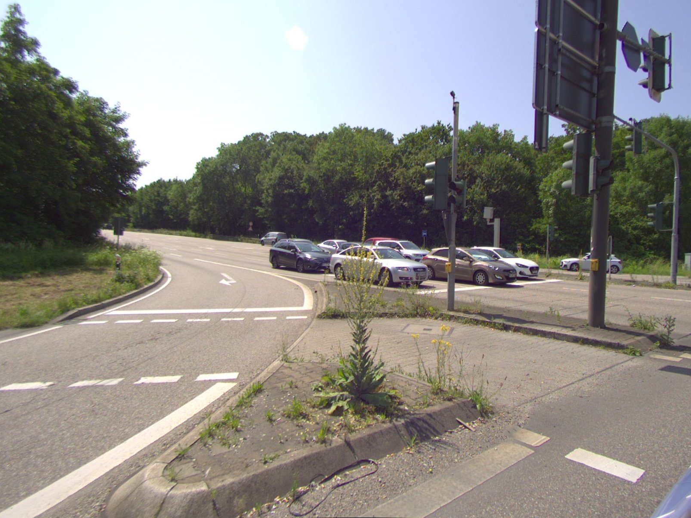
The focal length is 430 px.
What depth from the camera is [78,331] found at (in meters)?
8.11

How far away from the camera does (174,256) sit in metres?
31.8

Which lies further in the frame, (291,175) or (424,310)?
(291,175)

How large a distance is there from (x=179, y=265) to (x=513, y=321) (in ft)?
67.9

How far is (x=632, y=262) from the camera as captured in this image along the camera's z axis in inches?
1354

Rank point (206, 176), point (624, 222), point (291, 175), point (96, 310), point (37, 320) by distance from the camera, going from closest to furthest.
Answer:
point (37, 320) → point (96, 310) → point (624, 222) → point (291, 175) → point (206, 176)

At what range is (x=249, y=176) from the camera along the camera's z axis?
7028 cm

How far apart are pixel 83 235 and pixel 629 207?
43.7 meters

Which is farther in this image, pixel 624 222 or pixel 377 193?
pixel 377 193

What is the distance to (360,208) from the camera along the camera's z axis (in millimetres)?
50524

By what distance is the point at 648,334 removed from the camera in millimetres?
7046

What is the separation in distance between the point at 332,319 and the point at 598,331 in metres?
4.95

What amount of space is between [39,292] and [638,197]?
4611 centimetres

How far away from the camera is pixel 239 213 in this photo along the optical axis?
247ft

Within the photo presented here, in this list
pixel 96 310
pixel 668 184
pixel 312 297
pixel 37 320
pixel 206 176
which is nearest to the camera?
pixel 37 320

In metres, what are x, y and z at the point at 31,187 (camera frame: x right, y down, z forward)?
(-13.03, -2.87, 18.27)

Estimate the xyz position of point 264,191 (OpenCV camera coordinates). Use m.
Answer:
(-11.98, -9.67, 63.74)

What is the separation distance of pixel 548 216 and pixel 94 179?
36.6 meters

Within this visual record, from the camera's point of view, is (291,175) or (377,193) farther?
(291,175)

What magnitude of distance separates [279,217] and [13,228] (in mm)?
49532

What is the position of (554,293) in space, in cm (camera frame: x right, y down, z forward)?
(698, 111, 1410)

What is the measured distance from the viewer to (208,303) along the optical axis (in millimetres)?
11495

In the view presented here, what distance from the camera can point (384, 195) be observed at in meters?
48.2
